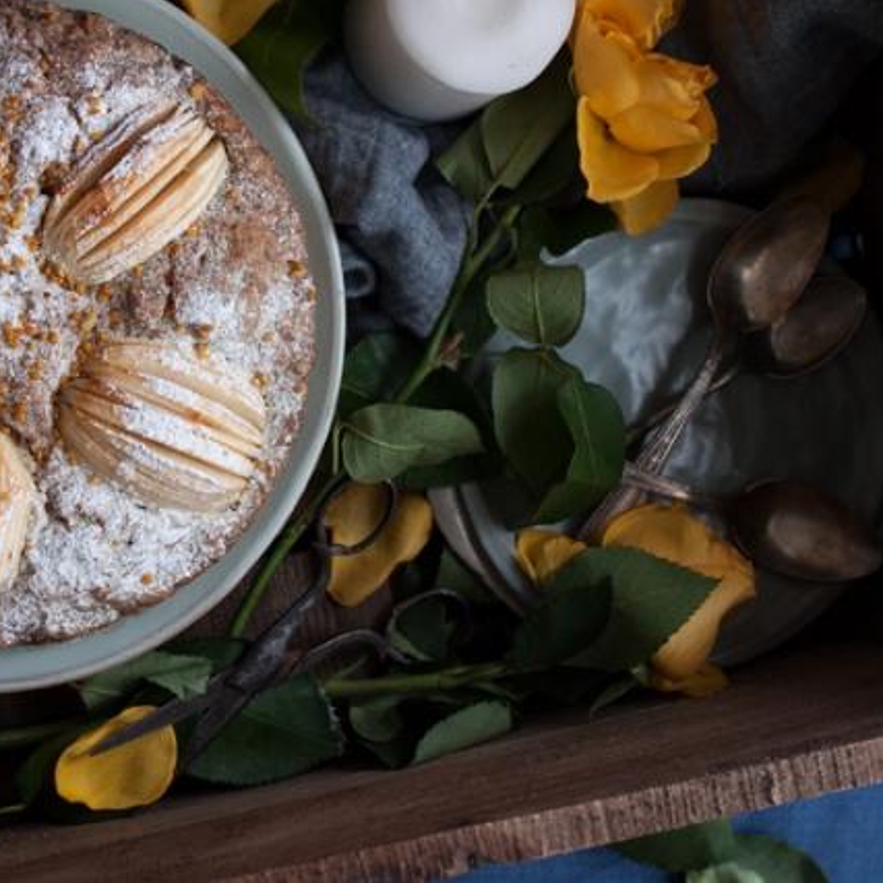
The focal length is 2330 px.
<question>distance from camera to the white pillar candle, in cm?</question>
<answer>79.6 cm.</answer>
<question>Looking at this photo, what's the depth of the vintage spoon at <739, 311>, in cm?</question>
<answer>87.4 cm.</answer>
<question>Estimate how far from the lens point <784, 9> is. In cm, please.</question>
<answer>83.3 cm.</answer>
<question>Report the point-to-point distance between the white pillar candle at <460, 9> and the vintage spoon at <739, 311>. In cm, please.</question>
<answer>17.0 cm.</answer>
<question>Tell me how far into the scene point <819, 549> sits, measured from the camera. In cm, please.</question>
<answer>86.6 cm.</answer>
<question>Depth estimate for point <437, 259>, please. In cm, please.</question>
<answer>84.4 cm.</answer>
